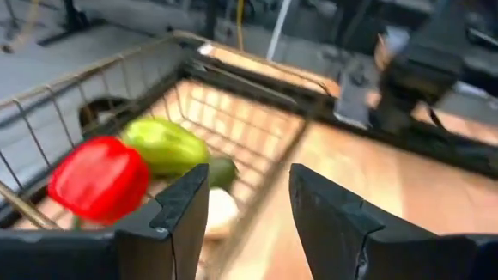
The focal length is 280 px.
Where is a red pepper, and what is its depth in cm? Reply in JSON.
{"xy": [98, 184], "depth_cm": 24.5}
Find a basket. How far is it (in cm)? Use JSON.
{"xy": [12, 139], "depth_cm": 147.8}
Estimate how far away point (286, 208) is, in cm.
32.8
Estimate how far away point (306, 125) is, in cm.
45.9
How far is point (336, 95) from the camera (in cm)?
52.2
